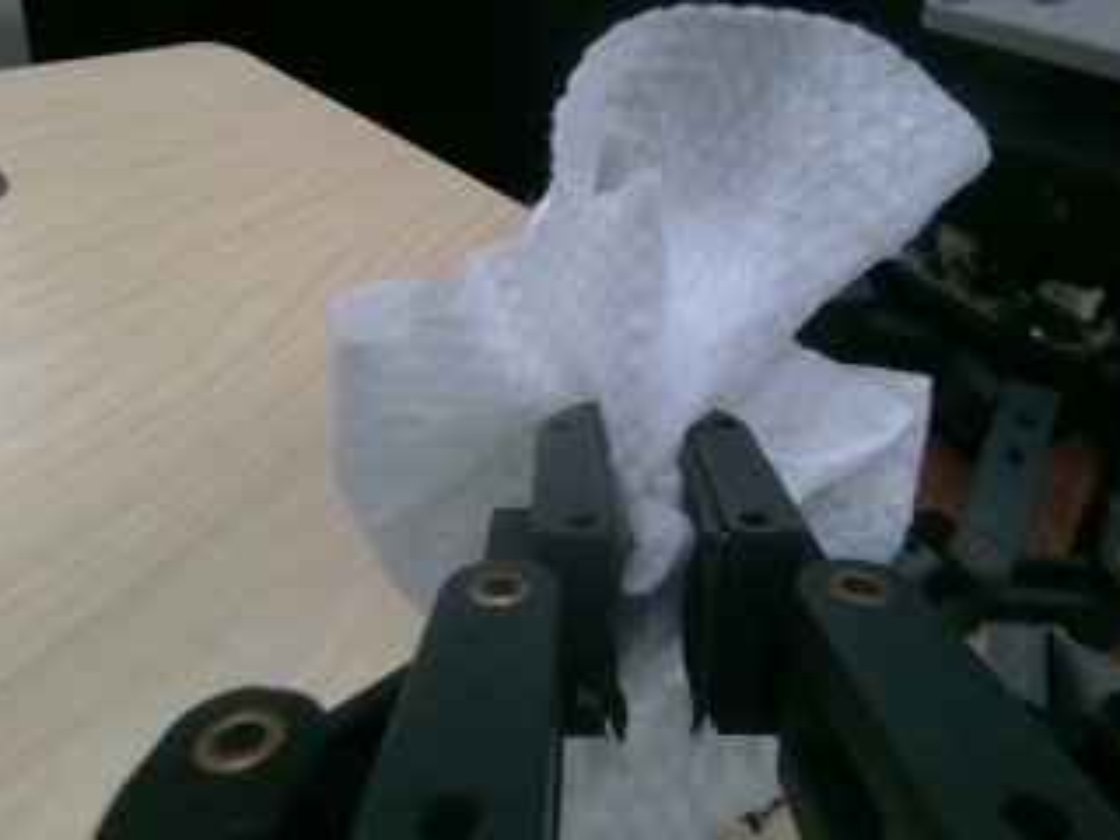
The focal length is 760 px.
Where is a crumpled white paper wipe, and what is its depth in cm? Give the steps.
Position in the image: (698, 264)
Endpoints: (335, 349), (917, 475)
Size in the image = sqrt((917 - 335)**2 + (475 - 349)**2) = 595 px
True size ~ 8.2 cm
Depth = focal length * true size / size in the image = 760 * 8.2 / 595 = 10.5 cm
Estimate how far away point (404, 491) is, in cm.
11.3
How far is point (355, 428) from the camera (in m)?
0.111
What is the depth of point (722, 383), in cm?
9.9
